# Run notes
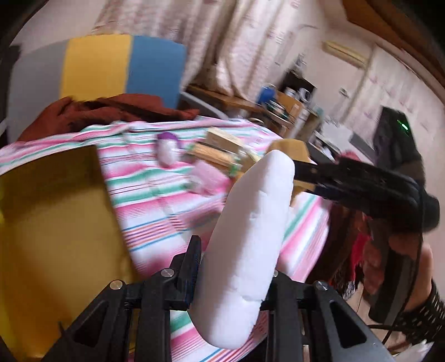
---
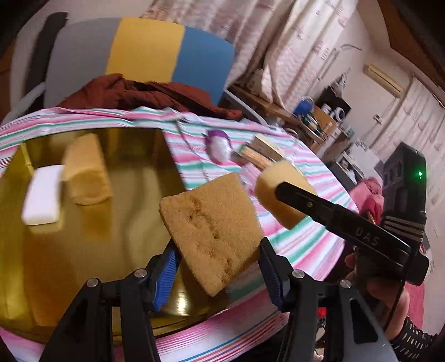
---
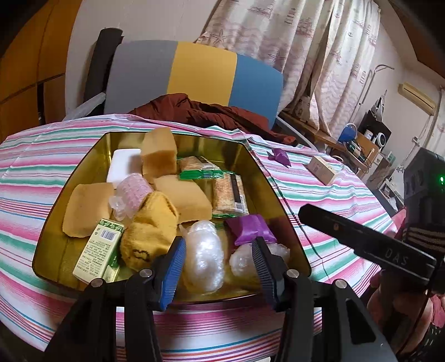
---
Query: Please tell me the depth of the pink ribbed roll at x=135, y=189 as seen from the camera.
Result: 19.5 cm
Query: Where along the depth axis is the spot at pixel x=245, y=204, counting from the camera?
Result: 24.8 cm
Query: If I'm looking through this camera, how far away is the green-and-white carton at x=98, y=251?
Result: 12.4 cm
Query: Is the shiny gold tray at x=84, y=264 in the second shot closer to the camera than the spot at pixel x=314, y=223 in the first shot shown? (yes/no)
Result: yes
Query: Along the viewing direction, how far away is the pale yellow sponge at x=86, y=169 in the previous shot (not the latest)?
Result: 13.5 cm
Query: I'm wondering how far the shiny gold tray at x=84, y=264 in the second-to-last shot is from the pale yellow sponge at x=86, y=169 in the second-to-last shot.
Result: 10.3 cm
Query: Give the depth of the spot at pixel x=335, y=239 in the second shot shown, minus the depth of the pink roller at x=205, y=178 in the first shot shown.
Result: 5.5 cm
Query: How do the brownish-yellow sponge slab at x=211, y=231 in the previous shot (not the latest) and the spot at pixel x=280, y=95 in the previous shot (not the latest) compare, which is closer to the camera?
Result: the brownish-yellow sponge slab at x=211, y=231 in the previous shot (not the latest)
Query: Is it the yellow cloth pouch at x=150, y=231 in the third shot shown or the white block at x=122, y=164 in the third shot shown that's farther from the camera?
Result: the white block
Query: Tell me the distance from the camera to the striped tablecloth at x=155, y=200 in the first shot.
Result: 24.8 cm
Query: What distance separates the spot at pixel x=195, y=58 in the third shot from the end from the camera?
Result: 94.7 cm
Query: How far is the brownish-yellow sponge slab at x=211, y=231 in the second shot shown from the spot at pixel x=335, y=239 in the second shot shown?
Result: 39.7 cm
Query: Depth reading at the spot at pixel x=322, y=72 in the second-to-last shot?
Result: 140.4 cm
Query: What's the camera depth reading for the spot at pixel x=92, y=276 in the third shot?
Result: 10.6 cm
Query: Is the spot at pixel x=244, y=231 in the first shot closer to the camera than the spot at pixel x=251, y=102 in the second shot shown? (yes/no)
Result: yes
